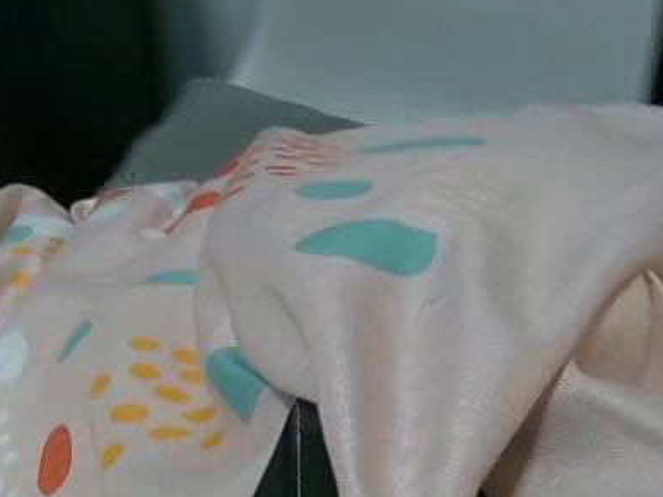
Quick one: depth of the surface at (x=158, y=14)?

Roughly 90.6 cm.

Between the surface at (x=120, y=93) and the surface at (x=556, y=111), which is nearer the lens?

Closer: the surface at (x=556, y=111)

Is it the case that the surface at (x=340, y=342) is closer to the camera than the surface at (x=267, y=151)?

yes

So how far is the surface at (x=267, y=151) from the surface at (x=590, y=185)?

roughly 9.4 cm

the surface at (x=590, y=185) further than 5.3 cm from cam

yes

